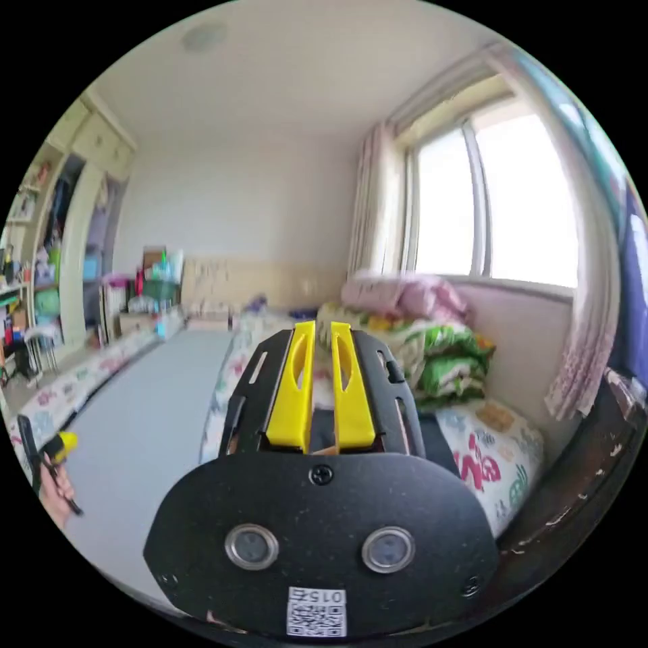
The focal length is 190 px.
Input: Estimate how far from the lens pixel <312, 202> is. (Unit: centimetres) Round it. Write numbers in words.
Output: One hundred ninety-two centimetres
Input: Q: distance between pixel <318, 188> and pixel <231, 378> (centimetres)? Round it. Write numbers in words.
Output: Two hundred twenty-four centimetres
Input: So how far is pixel <182, 312> from pixel <343, 173> (centimetres)? Round it. Write numbers in words.
Output: Two hundred thirty-nine centimetres
Input: Let me know the depth of pixel <231, 378>. (Unit: centimetres) Round it. Write numbers in words.
Output: Sixty-two centimetres
Input: For this image, determine the depth of pixel <343, 173>. (Unit: centimetres) Round it. Write numbers in words.
Output: One hundred ninety centimetres
